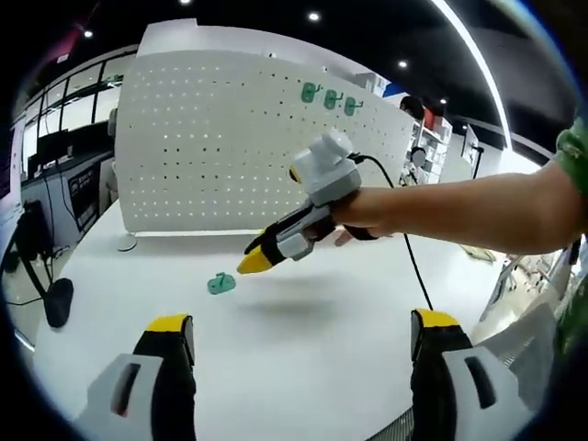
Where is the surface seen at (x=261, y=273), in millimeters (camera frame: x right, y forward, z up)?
(-64, 318, -81)

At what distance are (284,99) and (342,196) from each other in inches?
9.40

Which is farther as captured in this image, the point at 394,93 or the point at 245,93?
the point at 394,93

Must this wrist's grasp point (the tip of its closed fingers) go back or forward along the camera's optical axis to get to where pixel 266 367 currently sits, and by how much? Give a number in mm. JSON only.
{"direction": "forward", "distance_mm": 49}

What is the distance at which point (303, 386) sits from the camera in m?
0.159

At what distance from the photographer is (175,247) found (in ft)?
1.053

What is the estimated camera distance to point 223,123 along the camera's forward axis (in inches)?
11.50

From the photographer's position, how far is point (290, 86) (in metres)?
0.298

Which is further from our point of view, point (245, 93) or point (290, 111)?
point (290, 111)

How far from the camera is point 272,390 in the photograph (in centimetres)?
14.9

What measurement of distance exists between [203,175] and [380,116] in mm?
429

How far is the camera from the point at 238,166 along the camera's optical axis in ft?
1.127

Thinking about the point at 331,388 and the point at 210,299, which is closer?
the point at 331,388

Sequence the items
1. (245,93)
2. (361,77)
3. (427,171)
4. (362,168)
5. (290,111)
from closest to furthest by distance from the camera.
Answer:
1. (245,93)
2. (290,111)
3. (362,168)
4. (361,77)
5. (427,171)

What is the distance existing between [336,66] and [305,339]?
3.459 meters

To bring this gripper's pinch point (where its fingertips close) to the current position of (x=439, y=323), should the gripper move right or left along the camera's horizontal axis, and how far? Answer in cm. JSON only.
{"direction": "right", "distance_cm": 7.6}

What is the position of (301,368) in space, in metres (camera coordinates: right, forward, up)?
(0.003, 0.179, -0.166)

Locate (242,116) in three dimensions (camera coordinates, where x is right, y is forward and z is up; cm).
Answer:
(-10.2, 29.8, 19.5)

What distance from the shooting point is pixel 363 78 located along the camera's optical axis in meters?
2.251

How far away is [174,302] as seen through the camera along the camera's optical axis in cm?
21.7

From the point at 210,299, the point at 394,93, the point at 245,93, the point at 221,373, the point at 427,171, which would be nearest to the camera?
the point at 221,373

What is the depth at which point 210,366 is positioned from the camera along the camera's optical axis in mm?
157

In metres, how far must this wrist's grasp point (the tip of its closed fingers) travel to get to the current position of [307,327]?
0.144

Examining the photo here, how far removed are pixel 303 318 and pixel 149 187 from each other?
35.8 cm

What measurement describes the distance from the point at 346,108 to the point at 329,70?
116.10 inches

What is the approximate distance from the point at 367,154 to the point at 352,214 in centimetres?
30.5

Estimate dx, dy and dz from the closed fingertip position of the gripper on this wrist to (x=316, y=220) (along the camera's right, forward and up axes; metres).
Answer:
(0.020, 0.070, 0.056)
